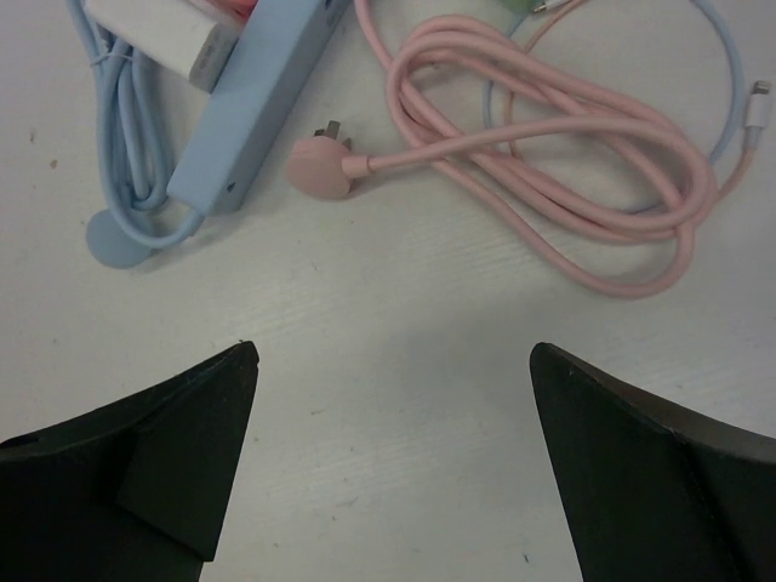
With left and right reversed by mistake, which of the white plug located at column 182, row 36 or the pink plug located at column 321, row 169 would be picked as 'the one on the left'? the pink plug
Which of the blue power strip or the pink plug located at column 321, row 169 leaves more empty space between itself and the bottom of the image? the blue power strip
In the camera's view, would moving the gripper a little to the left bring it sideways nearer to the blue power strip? yes
